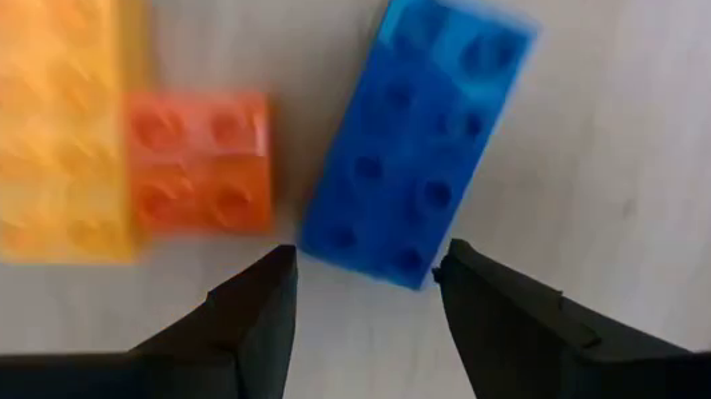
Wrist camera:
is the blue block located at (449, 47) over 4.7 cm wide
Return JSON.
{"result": false}
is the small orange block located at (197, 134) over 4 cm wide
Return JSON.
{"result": false}
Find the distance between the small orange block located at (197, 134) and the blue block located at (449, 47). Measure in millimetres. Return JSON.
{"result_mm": 56}
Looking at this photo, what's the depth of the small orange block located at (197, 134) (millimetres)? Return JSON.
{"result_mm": 91}
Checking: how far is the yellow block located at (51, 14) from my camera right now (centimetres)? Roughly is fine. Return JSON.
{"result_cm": 9}
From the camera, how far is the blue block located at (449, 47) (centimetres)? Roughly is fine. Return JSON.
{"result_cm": 9}
